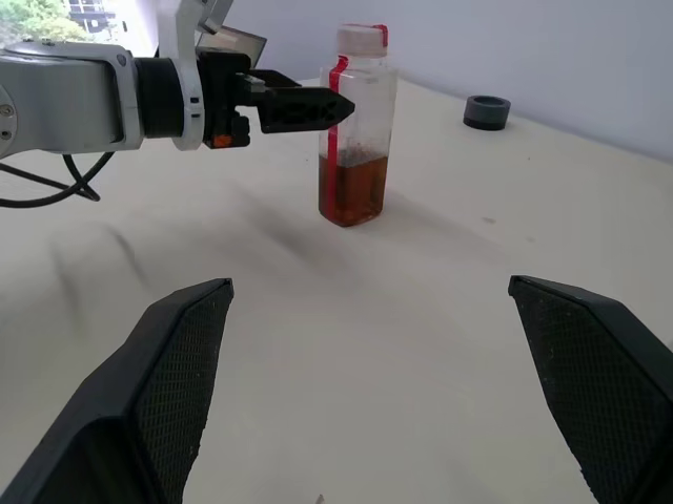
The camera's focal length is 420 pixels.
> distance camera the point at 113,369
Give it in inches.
Roughly 2.5 in.
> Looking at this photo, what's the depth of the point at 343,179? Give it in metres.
Roughly 0.342 m.
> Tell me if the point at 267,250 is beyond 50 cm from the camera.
Nope.
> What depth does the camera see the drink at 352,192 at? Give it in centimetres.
Roughly 35.3 cm.
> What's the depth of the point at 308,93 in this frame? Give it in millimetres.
Roughly 270 mm.
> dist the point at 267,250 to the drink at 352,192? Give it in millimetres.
Roughly 87 mm.
